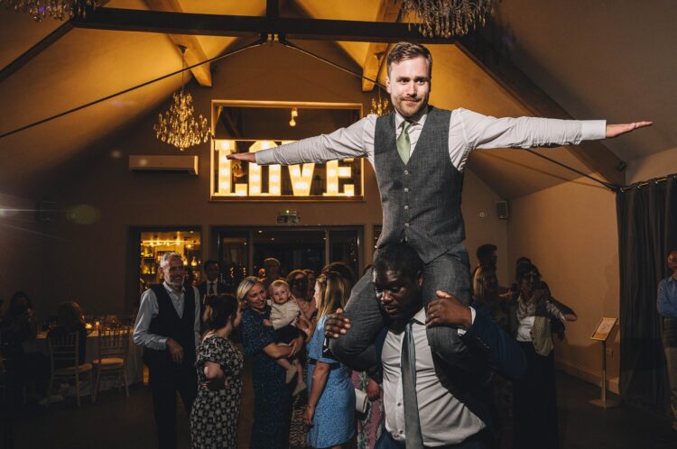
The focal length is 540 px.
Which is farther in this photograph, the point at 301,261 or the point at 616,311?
the point at 301,261

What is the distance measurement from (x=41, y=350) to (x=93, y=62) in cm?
369

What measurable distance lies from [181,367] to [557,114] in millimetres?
5098

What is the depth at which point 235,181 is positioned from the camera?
1037 cm

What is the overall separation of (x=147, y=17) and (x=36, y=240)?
17.6 ft

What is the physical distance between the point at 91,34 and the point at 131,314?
5.42 meters

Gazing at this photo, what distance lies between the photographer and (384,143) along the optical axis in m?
1.72

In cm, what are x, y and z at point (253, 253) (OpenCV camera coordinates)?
(-166, 57, 1052)

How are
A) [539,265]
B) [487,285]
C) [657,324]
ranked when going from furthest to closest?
[539,265] → [657,324] → [487,285]

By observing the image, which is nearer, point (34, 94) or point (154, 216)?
point (34, 94)

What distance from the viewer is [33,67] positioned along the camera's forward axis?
6.14 m

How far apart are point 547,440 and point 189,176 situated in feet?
26.2

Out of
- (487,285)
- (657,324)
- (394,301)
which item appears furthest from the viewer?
(657,324)

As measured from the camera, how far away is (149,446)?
4.66 metres

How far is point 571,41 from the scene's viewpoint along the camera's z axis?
536cm

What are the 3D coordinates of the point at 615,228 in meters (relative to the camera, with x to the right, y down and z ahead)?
(3.44, 0.05, 6.70)

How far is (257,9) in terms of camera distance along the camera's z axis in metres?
9.77

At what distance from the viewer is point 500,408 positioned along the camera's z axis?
5324 millimetres

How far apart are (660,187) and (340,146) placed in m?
5.02

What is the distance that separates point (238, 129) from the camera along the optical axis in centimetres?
1084

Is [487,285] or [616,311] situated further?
[616,311]

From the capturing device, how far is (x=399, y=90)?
1674 mm

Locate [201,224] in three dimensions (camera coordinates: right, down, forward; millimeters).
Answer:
(-2574, -8, 10156)
